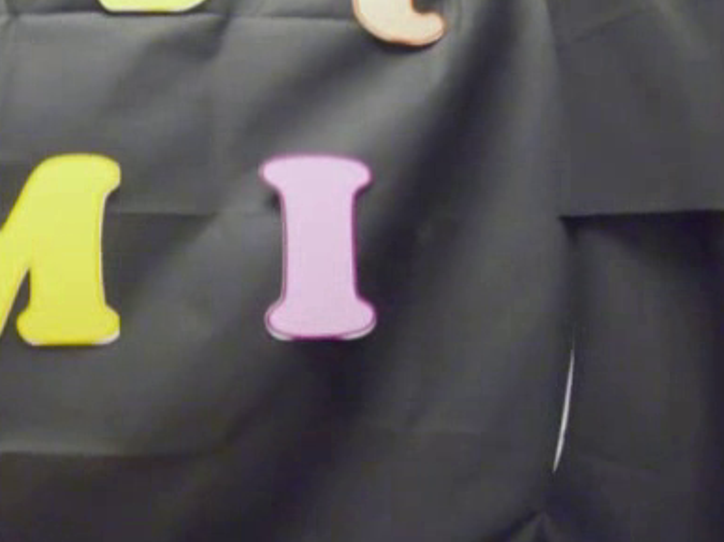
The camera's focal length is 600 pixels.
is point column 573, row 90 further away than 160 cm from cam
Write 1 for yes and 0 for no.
0
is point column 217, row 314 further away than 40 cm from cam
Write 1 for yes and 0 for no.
1
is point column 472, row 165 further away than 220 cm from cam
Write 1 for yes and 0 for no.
0
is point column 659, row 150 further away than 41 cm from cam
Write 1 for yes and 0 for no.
1
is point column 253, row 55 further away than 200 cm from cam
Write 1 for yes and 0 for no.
0
